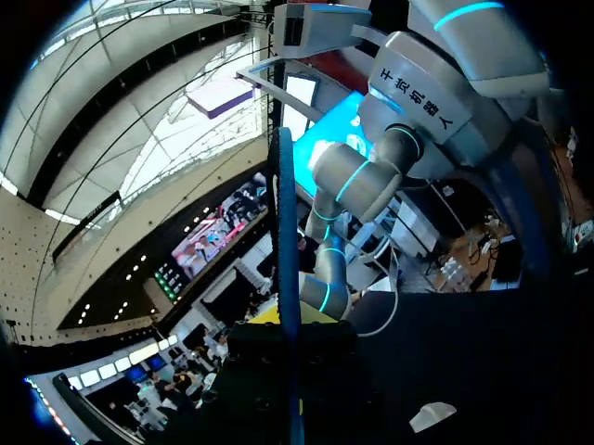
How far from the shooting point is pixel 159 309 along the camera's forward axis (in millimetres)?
5416

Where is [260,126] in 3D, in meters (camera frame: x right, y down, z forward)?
(-1.073, -3.112, 5.431)

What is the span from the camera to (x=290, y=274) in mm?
77

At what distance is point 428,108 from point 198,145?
5.88 metres

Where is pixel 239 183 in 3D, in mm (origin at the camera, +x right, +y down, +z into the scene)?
(-1871, -1500, 6365)

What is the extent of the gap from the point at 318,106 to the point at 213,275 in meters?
5.99

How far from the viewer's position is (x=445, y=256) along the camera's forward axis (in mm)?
1636

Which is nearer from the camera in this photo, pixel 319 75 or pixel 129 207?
pixel 319 75

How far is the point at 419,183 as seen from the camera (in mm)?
1619

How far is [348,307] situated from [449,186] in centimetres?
186.8

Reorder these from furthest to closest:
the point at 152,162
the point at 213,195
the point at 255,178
the point at 255,178
the point at 213,195
the point at 152,162

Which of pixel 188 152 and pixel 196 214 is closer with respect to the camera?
pixel 188 152

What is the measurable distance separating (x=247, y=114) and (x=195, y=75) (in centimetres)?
217.1

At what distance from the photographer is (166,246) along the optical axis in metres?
5.68

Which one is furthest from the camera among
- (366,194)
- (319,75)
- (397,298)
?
(319,75)

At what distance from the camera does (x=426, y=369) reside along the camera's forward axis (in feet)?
0.99

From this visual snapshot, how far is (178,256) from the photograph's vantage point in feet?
19.41

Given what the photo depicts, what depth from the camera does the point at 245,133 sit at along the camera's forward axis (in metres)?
5.42

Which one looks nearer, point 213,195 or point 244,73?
point 244,73

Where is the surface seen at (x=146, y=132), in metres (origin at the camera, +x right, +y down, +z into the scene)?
(-3.691, -2.363, 3.385)

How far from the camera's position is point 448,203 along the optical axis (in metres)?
1.50

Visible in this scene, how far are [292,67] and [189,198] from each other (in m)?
4.76

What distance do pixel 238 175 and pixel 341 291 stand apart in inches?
246.25
